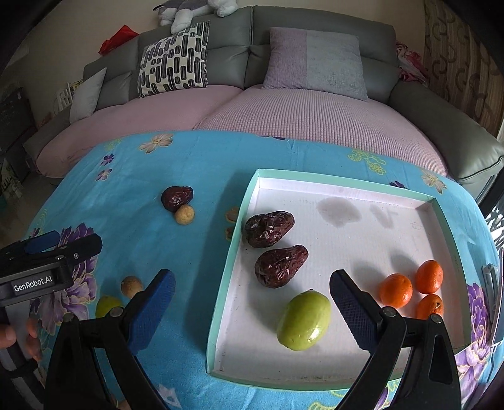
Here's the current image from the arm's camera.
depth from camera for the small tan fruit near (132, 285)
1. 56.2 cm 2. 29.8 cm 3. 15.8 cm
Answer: 3. 15.8 cm
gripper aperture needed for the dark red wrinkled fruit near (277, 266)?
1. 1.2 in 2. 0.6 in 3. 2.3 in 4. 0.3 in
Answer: 1. 1.2 in
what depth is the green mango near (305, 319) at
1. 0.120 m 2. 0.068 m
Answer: 1. 0.120 m
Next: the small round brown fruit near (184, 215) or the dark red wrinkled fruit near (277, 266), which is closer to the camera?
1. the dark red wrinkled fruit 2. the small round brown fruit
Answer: 1. the dark red wrinkled fruit
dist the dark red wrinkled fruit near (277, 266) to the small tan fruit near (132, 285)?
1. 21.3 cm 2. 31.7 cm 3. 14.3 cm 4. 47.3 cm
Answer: 3. 14.3 cm
